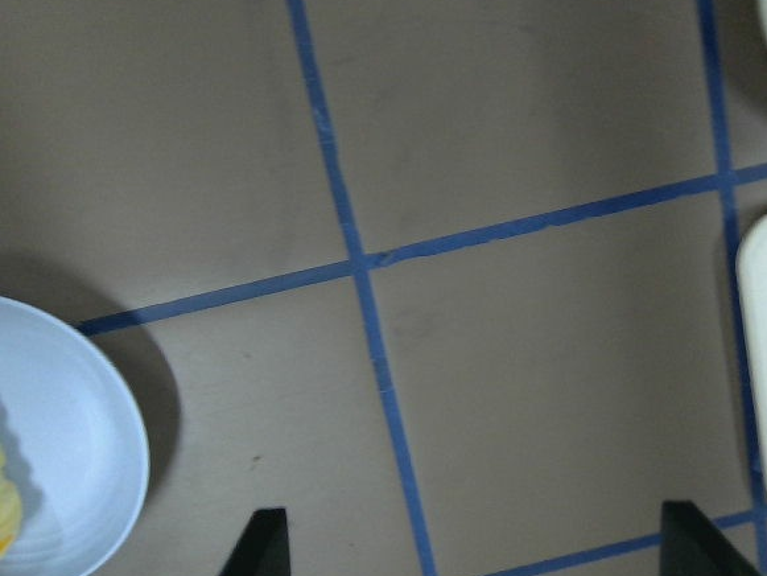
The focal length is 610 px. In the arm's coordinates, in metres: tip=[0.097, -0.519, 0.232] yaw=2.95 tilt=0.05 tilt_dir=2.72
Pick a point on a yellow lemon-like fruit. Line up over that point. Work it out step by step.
Yellow lemon-like fruit: at (9, 498)
Going straight down, the gripper lands at: (427, 341)
Error right in the picture ~ -0.267 m
Error up in the picture ~ -0.090 m
Picture right, in the arm's axes = (cos(yaw), sin(yaw)) = (cos(2.95), sin(2.95)) = (-0.982, 0.190)
Picture up, in the arm's axes = (-sin(yaw), cos(yaw)) = (-0.190, -0.982)
Move = error right * picture right + error up * picture up = -0.267 * (-0.982, 0.190) + (-0.090) * (-0.190, -0.982) = (0.279, 0.038) m
New position = tip + move = (0.097, -0.519) + (0.279, 0.038) = (0.376, -0.481) m
Distance to move = sqrt(0.279**2 + 0.038**2) = 0.282 m
Lined up to begin with (within 0.02 m)? 0.282 >= 0.02, so no
